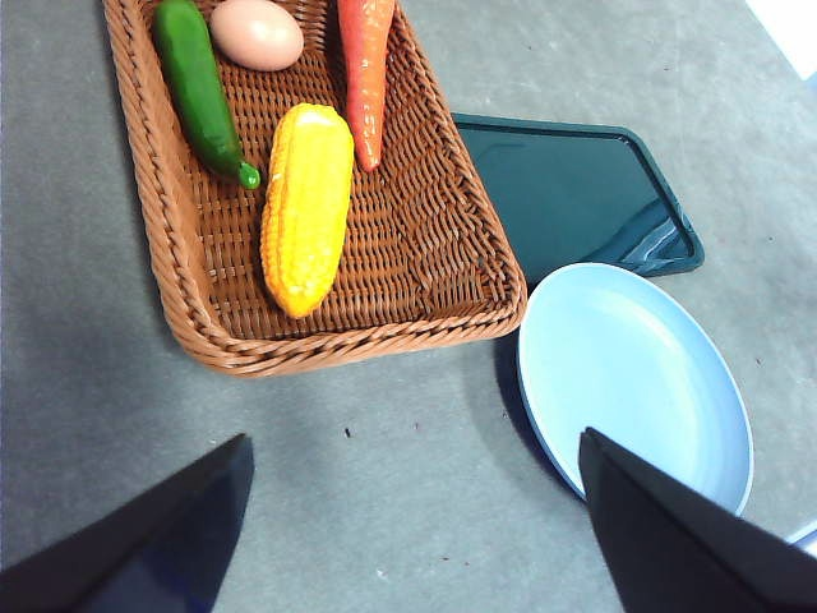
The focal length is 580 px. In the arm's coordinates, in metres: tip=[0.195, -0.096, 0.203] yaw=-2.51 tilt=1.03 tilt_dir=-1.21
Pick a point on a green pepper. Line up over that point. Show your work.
Green pepper: pixel (198, 88)
Going straight down, the gripper lands at: (259, 593)
Error right in the picture ≈ -0.082 m
Error up in the picture ≈ 0.250 m
Picture right, in the arm's axes = (cos(yaw), sin(yaw)) = (cos(-2.51), sin(-2.51)) = (-0.807, -0.590)
Picture up, in the arm's axes = (-sin(yaw), cos(yaw)) = (0.590, -0.807)
Move = error right × picture right + error up × picture up = -0.082 × (-0.807, -0.590) + 0.250 × (0.590, -0.807) = (0.214, -0.153) m
New position = tip + move = (0.195, -0.096) + (0.214, -0.153) = (0.409, -0.249) m
Length of the move = √(0.214² + (-0.153)²) = 0.263 m
Lined up already (within 0.02 m)? 0.263 ≥ 0.02, so no
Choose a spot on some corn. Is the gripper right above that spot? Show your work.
Corn: pixel (307, 203)
Going straight down, the gripper lands at: (259, 593)
Error right in the picture ≈ -0.014 m, after correcting for the viewing angle (in raw pixels, the point is right of the landing spot)
Error up in the picture ≈ 0.176 m
Picture right, in the arm's axes = (cos(yaw), sin(yaw)) = (cos(-2.51), sin(-2.51)) = (-0.807, -0.590)
Picture up, in the arm's axes = (-sin(yaw), cos(yaw)) = (0.590, -0.807)
Move = error right × picture right + error up × picture up = -0.014 × (-0.807, -0.590) + 0.176 × (0.590, -0.807) = (0.115, -0.134) m
New position = tip + move = (0.195, -0.096) + (0.115, -0.134) = (0.310, -0.230) m
Length of the move = √(0.115² + (-0.134)²) = 0.177 m
Lined up (within 0.02 m)? 0.177 ≥ 0.02, so no
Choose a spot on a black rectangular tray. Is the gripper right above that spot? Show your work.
Black rectangular tray: pixel (576, 193)
Going straight down, the gripper lands at: (259, 593)
Error right in the picture ≈ 0.223 m
Error up in the picture ≈ 0.327 m
Picture right, in the arm's axes = (cos(yaw), sin(yaw)) = (cos(-2.51), sin(-2.51)) = (-0.807, -0.590)
Picture up, in the arm's axes = (-sin(yaw), cos(yaw)) = (0.590, -0.807)
Move = error right × picture right + error up × picture up = 0.223 × (-0.807, -0.590) + 0.327 × (0.590, -0.807) = (0.013, -0.395) m
New position = tip + move = (0.195, -0.096) + (0.013, -0.395) = (0.208, -0.491) m
Length of the move = √(0.013² + (-0.395)²) = 0.395 m
Lined up (within 0.02 m)? 0.395 ≥ 0.02, so no
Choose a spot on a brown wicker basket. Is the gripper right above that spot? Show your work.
Brown wicker basket: pixel (193, 321)
Going straight down, the gripper lands at: (259, 593)
Error right in the picture ≈ -0.054 m
Error up in the picture ≈ 0.089 m
Picture right, in the arm's axes = (cos(yaw), sin(yaw)) = (cos(-2.51), sin(-2.51)) = (-0.807, -0.590)
Picture up, in the arm's axes = (-sin(yaw), cos(yaw)) = (0.590, -0.807)
Move = error right × picture right + error up × picture up = -0.054 × (-0.807, -0.590) + 0.089 × (0.590, -0.807) = (0.096, -0.040) m
New position = tip + move = (0.195, -0.096) + (0.096, -0.040) = (0.291, -0.136) m
Length of the move = √(0.096² + (-0.040)²) = 0.104 m
Lined up (within 0.02 m)? 0.104 ≥ 0.02, so no
